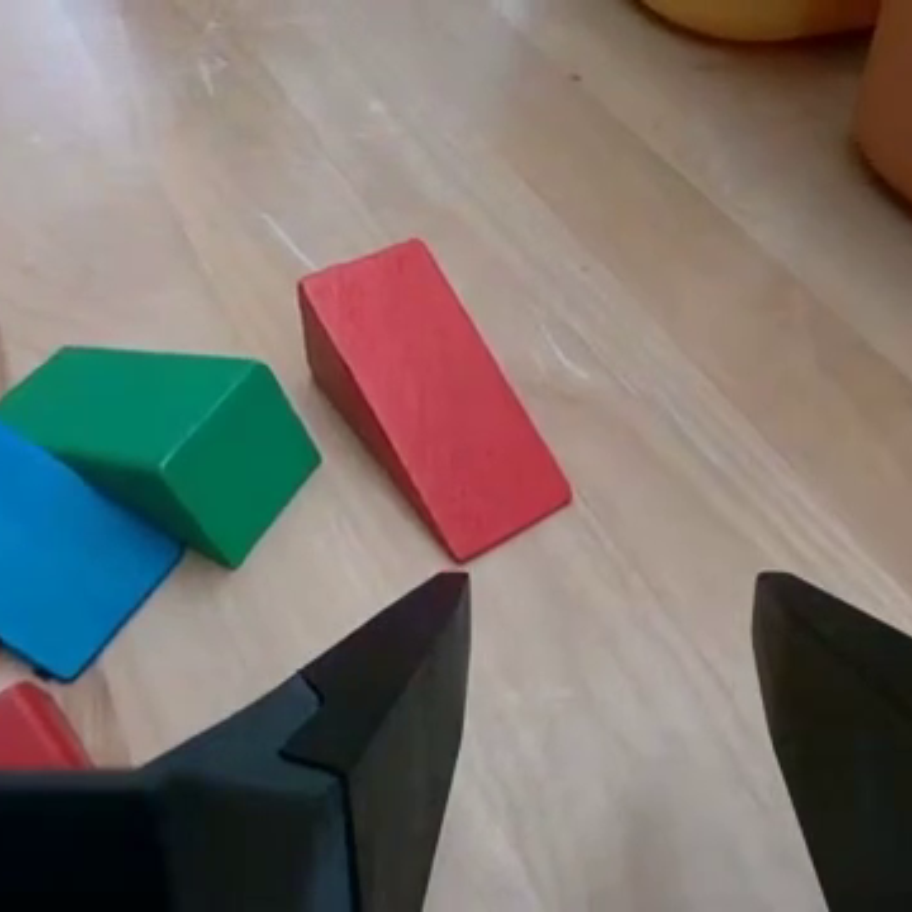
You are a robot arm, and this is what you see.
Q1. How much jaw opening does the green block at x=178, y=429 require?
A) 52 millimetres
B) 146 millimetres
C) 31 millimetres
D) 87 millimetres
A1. C

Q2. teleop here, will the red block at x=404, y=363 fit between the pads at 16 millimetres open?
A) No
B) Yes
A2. A

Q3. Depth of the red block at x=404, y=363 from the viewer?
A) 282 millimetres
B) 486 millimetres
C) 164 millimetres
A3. C

